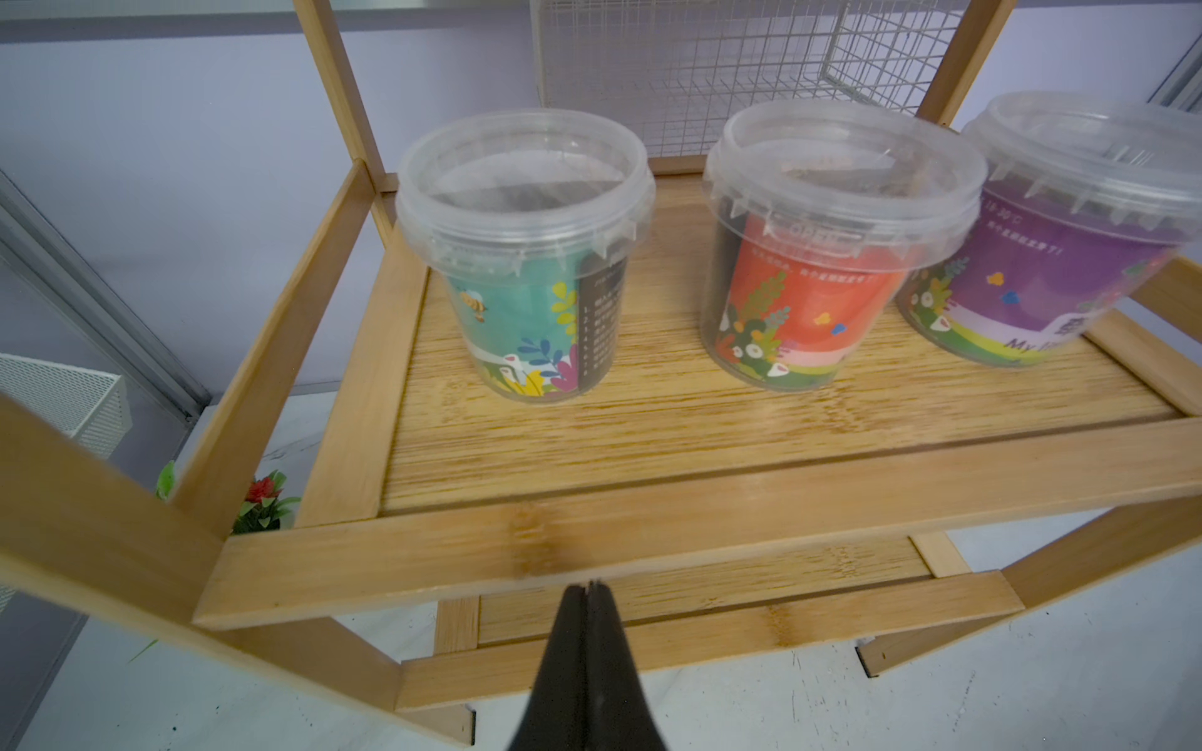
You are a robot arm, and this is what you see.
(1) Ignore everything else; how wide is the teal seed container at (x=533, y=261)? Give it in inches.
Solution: Probably around 2.4 in.
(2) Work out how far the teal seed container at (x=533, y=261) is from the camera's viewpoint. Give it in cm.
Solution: 9.9 cm.
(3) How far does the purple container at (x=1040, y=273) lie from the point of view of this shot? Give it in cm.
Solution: About 12.5 cm from the camera.
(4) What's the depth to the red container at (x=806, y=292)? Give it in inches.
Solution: 4.6 in or so.
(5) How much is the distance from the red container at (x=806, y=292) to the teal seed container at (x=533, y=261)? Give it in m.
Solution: The distance is about 0.075 m.
